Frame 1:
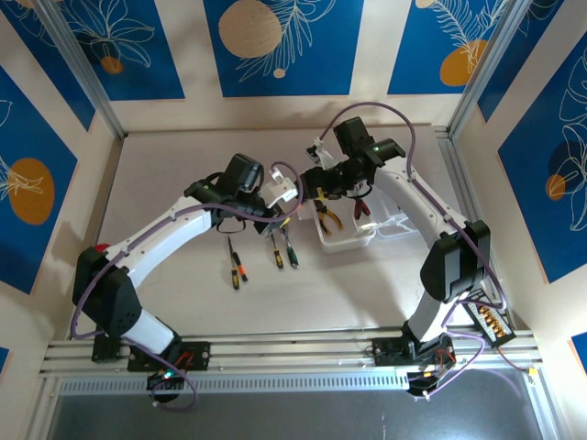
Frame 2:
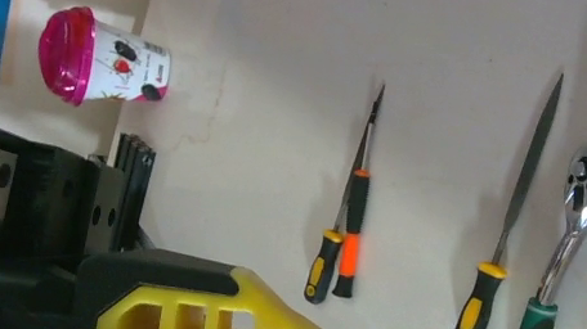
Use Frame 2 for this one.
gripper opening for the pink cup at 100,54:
84 millimetres
